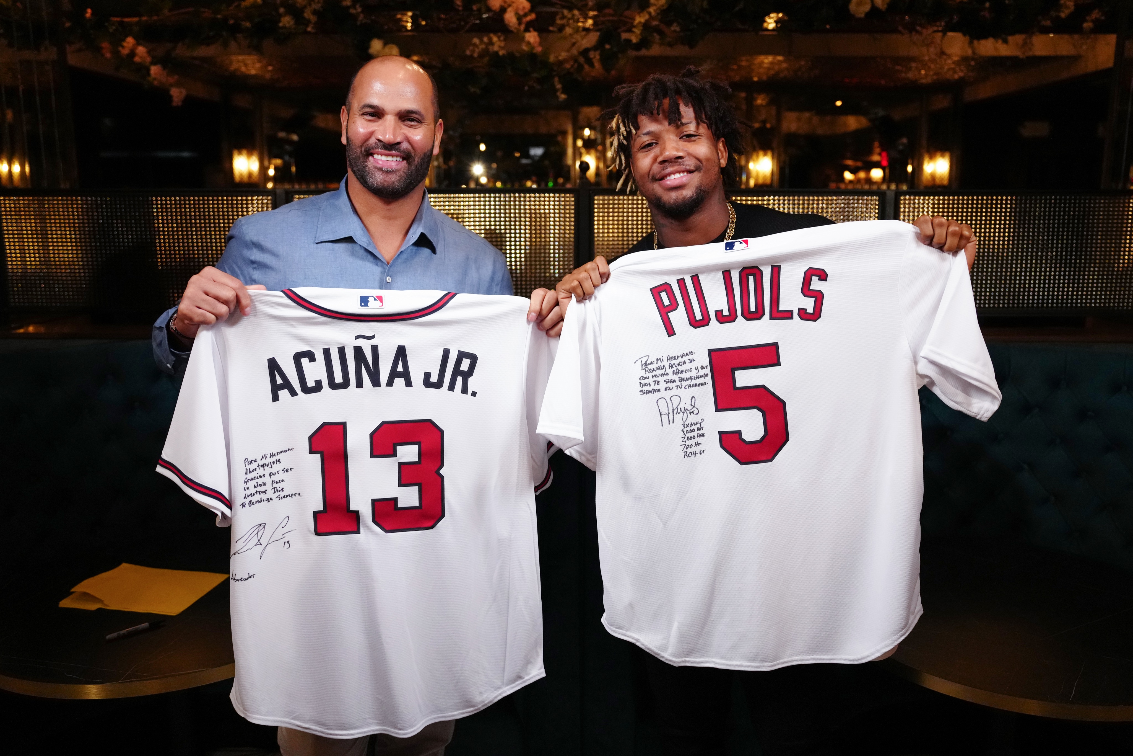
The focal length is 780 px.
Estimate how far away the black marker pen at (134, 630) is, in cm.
164.6
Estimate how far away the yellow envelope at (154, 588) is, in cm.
181.2
